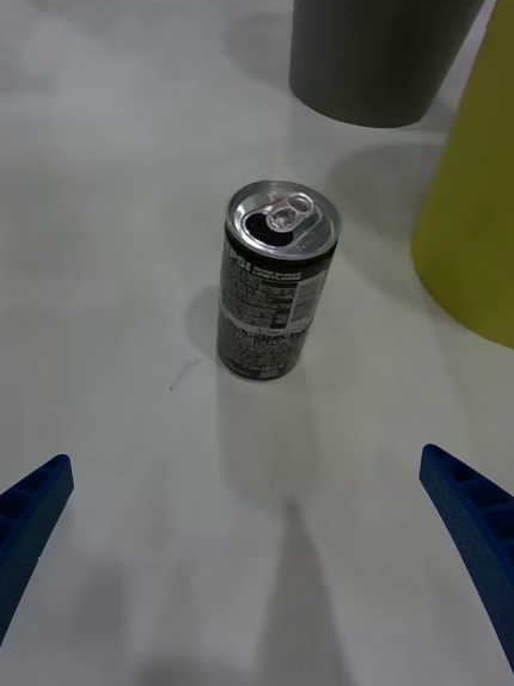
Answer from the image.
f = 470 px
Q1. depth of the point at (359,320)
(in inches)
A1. 12.5 inches

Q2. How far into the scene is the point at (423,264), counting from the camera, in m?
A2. 0.338 metres

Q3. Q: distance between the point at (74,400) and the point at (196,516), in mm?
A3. 91 millimetres

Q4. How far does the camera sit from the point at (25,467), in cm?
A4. 23.0 centimetres

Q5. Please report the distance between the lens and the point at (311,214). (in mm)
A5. 210 millimetres

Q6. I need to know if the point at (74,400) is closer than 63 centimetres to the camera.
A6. yep

